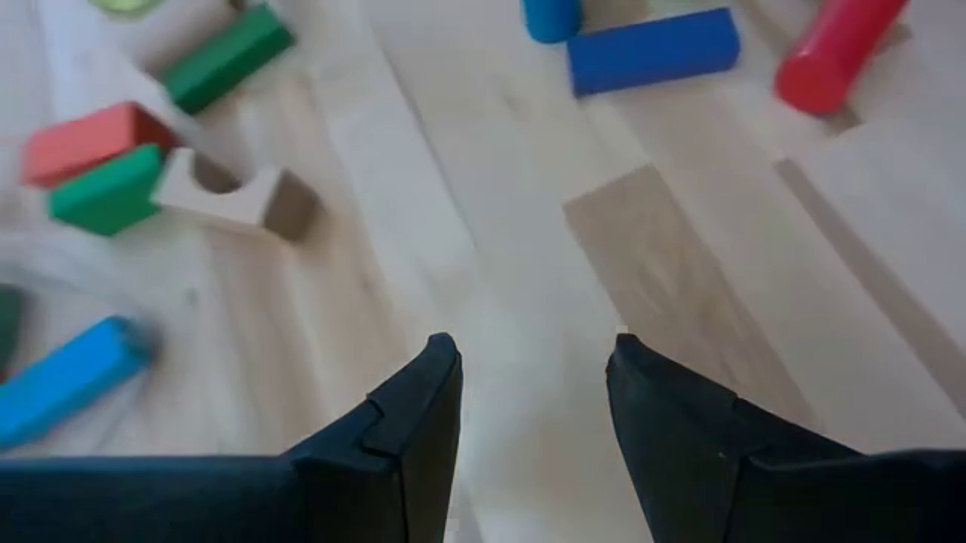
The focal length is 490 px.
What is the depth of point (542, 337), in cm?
20.6
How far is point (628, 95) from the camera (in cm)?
23.3
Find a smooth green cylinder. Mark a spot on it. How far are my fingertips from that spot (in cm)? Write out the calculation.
Where the fingertips would meet: pixel (533, 361), depth ≈ 11.0 cm
Smooth green cylinder: pixel (206, 74), depth ≈ 26.5 cm
Forward = object depth - fingertip depth = 26.5 - 11.0 = 15.5 cm
Right of the fingertips ≈ -16.4 cm
Down from the fingertips ≈ -13.0 cm
Total distance = √(forward² + right² + down²) = √(15.5² + (-16.4)² + (-13.0)²) = 26.0 cm
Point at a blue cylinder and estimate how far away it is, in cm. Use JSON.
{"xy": [562, 27], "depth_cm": 24.0}
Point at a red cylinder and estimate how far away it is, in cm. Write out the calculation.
Position in the image: (833, 50)
Opposite edges: (811, 28), (863, 61)
Apparent size = √((863 - 811)² + (61 - 28)²) = 62 px
True size ≈ 2.4 cm
Distance from the camera = focal length · true size / apparent size = 490 · 2.4 / 62 = 19.0 cm
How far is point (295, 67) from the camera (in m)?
0.27
